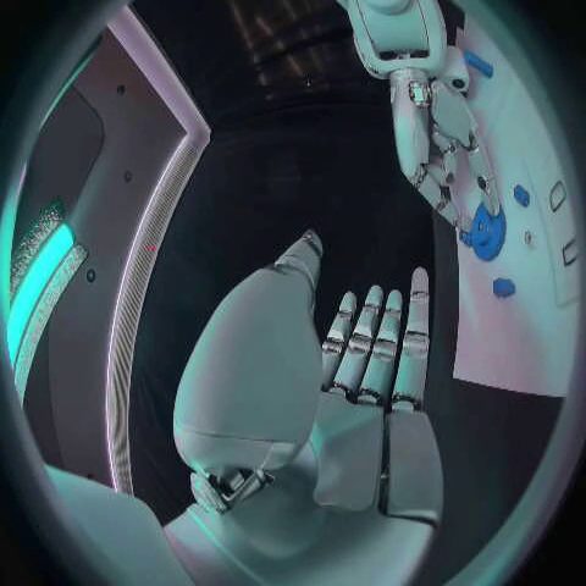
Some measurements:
So how far away from us is pixel (175, 219) in this picture?

1.131 m

Can you tell me whether pixel (241, 254) or pixel (172, 167) is closer to the camera?

pixel (241, 254)

Report the depth value at pixel (214, 260).

0.827 m

How far is pixel (214, 260) to pixel (210, 303)?

0.194 m

What's the distance between pixel (280, 125) and pixel (172, 167)?

1.117 m

